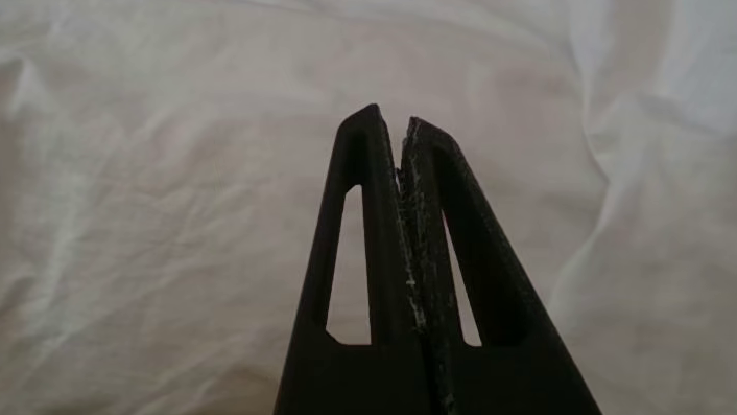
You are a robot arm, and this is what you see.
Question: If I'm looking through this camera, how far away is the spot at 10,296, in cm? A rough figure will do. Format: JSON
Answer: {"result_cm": 35}

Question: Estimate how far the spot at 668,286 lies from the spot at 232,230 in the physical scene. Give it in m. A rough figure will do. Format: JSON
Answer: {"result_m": 0.19}

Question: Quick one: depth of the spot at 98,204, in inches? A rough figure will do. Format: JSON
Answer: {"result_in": 13}

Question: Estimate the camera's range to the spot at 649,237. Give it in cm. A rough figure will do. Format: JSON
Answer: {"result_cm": 27}

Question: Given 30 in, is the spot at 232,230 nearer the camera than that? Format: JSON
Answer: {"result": true}

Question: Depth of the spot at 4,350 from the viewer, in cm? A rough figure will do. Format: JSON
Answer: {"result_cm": 35}

